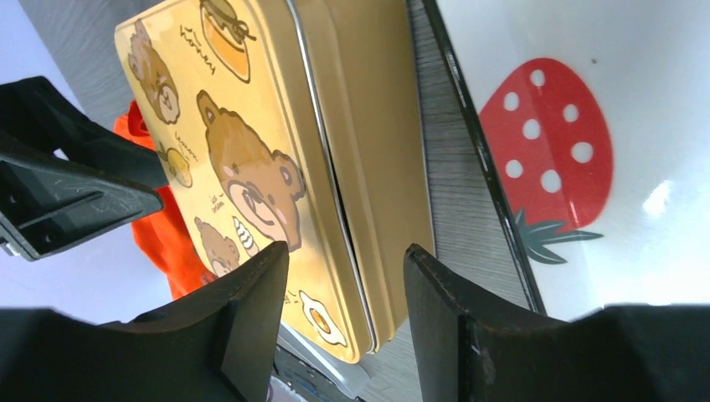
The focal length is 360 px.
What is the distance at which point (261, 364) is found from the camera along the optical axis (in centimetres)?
10.4

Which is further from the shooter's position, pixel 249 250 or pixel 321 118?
pixel 249 250

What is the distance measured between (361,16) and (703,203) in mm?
127

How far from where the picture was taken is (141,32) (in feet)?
0.594

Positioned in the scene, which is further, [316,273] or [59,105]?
[59,105]

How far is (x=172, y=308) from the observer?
0.260ft

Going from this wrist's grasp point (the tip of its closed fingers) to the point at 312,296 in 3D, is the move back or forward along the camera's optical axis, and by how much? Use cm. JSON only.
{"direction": "forward", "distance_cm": 2.4}

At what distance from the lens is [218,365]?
0.234ft

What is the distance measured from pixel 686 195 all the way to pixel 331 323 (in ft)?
0.469

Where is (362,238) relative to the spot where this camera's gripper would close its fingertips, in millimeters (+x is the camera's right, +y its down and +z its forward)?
(8, -4, 3)

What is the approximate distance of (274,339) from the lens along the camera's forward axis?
0.398ft

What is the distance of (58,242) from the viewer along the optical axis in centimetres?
22.9

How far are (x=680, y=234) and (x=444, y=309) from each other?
0.097 meters

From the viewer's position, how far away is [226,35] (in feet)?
0.418

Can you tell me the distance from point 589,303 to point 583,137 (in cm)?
7.4

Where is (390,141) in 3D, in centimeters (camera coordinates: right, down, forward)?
(1.7, -2.7, 15.3)

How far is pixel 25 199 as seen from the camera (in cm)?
21.7

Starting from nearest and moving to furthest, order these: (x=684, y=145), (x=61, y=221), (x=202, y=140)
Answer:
(x=684, y=145)
(x=202, y=140)
(x=61, y=221)

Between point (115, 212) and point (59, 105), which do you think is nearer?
point (115, 212)

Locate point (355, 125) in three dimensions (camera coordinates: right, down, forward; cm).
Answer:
(0.2, -3.1, 13.8)

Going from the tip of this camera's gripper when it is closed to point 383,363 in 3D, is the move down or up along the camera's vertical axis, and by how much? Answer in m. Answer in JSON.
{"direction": "down", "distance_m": 0.124}

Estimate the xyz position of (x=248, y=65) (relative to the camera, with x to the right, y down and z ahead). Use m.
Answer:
(-0.036, -0.049, 0.126)

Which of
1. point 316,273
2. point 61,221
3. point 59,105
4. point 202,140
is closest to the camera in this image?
point 316,273

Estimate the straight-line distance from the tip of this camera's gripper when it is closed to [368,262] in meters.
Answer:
0.015

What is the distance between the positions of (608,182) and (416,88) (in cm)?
8.2

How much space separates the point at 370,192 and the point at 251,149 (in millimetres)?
53

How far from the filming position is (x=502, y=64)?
126 millimetres
